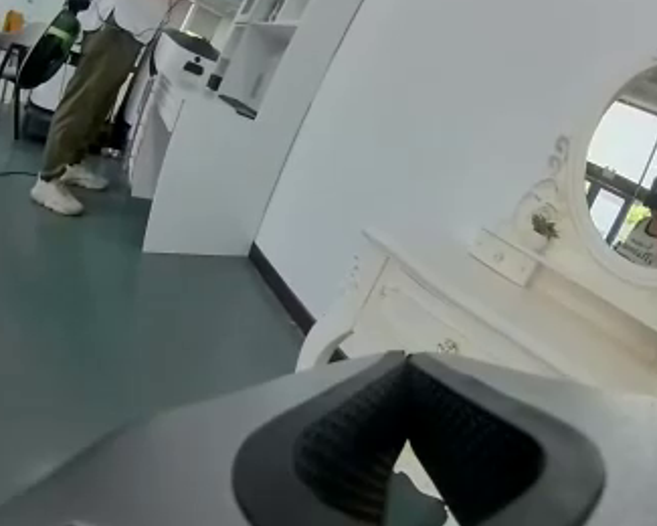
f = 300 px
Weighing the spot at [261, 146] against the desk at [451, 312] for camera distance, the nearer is the desk at [451, 312].
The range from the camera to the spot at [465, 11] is 82.4 cm.
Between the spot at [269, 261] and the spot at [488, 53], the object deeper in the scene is the spot at [269, 261].
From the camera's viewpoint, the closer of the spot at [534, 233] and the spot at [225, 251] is the spot at [534, 233].
